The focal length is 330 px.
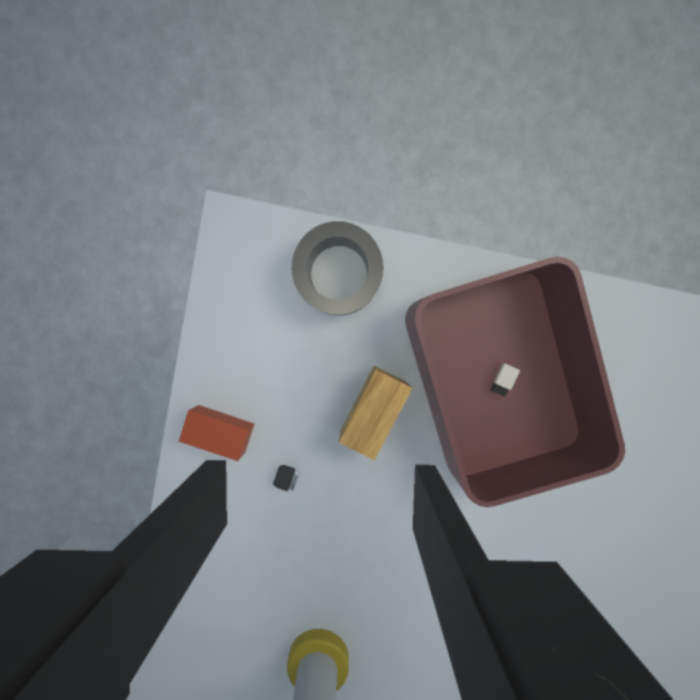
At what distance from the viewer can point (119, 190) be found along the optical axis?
1.273m

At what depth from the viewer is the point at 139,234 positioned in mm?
1285

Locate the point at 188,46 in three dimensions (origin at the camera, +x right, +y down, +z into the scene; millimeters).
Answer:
(-608, -1138, 1234)

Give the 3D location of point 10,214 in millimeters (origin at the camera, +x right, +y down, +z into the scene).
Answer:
(-1325, -530, 1283)

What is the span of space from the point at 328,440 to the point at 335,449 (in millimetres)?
17

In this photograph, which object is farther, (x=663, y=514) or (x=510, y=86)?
(x=510, y=86)

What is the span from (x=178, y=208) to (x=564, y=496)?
1.477 metres

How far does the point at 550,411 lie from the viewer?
1.507 feet

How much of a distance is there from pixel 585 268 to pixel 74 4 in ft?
7.142

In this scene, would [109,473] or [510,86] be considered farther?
[109,473]

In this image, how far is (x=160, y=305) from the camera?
130.4 centimetres

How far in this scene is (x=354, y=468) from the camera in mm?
470

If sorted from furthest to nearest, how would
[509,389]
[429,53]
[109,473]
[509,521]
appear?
[109,473]
[429,53]
[509,521]
[509,389]

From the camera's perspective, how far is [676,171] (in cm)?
125.4

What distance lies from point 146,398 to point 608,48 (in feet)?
7.291

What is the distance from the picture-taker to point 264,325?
0.457 meters

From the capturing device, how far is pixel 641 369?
45.7 centimetres
